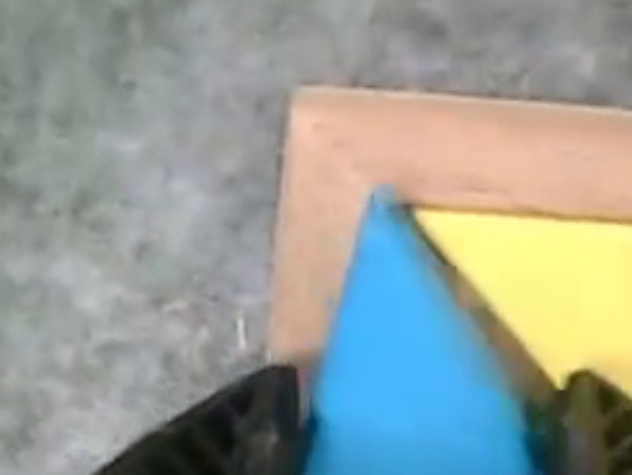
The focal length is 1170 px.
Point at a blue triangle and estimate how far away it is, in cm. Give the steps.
Pixel: (416, 458)
Edges: (312, 395), (527, 449)
Apparent span = sqrt((527 - 312)^2 + (449 - 395)^2) = 222 px
Real span: about 2.3 cm
Depth = focal length * real span / apparent span = 1170 * 2.3 / 222 = 12.1 cm
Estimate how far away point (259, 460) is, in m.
0.110
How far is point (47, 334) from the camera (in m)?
0.130
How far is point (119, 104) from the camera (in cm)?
12.1
